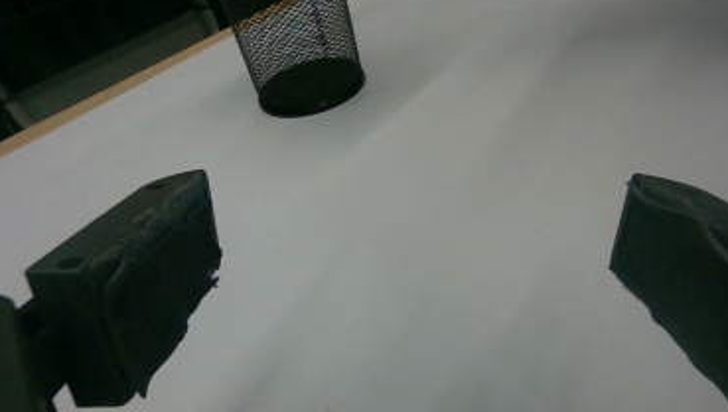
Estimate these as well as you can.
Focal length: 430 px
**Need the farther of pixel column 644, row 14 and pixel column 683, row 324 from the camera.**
Pixel column 644, row 14

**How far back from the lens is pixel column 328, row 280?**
~187 mm

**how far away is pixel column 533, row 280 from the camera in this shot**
~165 mm

